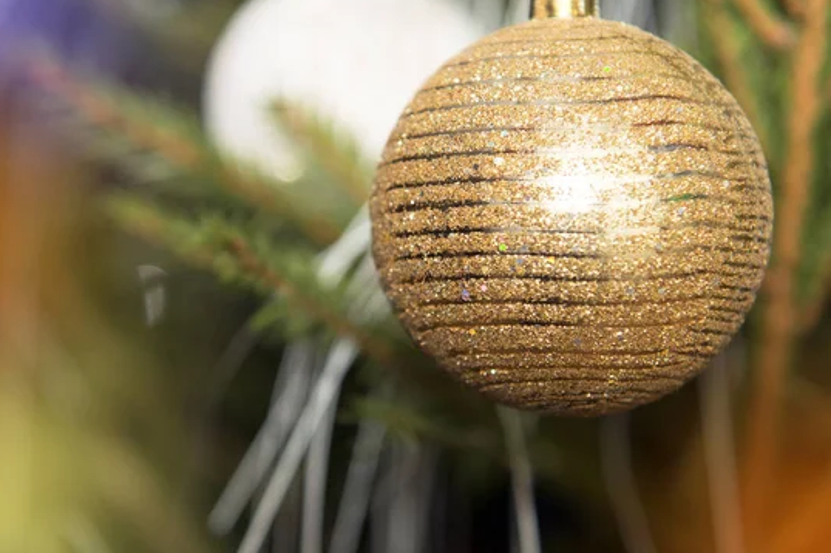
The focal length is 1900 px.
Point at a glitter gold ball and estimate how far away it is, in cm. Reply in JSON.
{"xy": [572, 215], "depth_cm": 27.7}
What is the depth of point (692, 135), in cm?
28.2
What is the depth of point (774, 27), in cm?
33.9
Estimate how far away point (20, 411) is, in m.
0.510
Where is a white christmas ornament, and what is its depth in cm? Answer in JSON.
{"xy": [328, 56], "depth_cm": 39.3}
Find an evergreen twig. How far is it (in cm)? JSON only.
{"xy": [176, 149], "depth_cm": 38.6}
